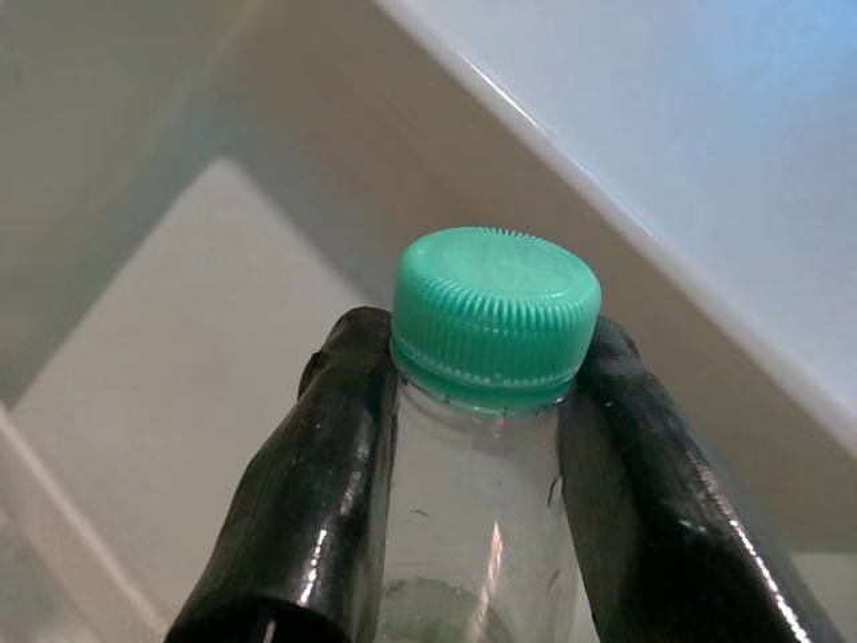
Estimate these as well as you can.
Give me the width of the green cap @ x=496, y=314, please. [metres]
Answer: 0.029
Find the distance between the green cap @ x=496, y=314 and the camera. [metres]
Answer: 0.070
